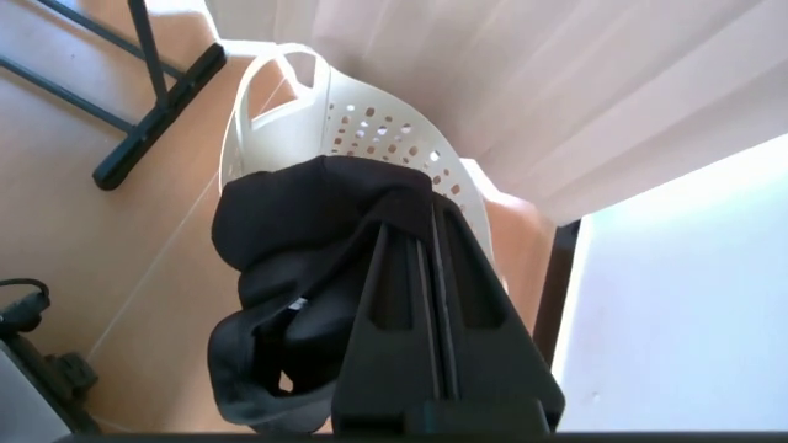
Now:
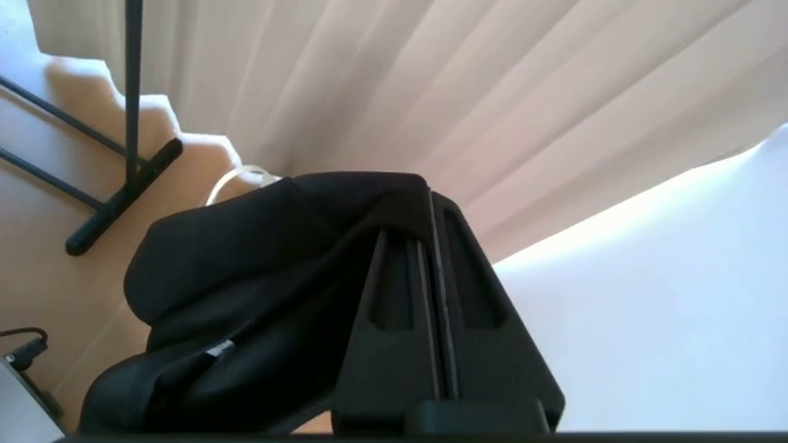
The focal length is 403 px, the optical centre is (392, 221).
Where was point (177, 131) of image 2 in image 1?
[216, 37]
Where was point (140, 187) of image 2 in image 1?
[178, 105]
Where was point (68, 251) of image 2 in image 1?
[98, 185]
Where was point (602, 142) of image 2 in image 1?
out of view
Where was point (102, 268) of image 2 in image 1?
[138, 205]
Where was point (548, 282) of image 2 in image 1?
[759, 210]
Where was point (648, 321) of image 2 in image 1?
out of view
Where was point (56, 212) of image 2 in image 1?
[81, 138]
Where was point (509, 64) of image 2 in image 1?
out of view
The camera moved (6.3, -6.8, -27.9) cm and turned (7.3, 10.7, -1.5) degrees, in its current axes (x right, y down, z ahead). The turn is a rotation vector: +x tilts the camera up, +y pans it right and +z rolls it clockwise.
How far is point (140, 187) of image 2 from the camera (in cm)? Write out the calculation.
Same point in image 1: (178, 105)
Lens distortion: small
With the camera's turn undone = (178, 105) rotated by (-7.3, -10.7, 1.5) degrees = (81, 141)
Parallax in x = 81 - 140 = -59 px
Pixels from centre = 81 - 392 = -311 px
Depth = (focal length * move right - pixels from centre * move ahead) / parallax = (403 * 6.3 - (-311) * (-27.9)) / (-59) = (2538.9 - 8676.9) / (-59) = -6138 / (-59) = 104.0 cm
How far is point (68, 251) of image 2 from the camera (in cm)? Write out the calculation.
Same point in image 1: (98, 185)
Lens distortion: small
With the camera's turn undone = (98, 185) rotated by (-7.3, -10.7, 1.5) degrees = (-35, 225)
Parallax in x = -35 - 68 = -103 px
Pixels from centre = -35 - 392 = -427 px
Depth = (focal length * move right - pixels from centre * move ahead) / parallax = (403 * 6.3 - (-427) * (-27.9)) / (-103) = (2538.9 - 11913.3) / (-103) = -9374.4 / (-103) = 91.0 cm
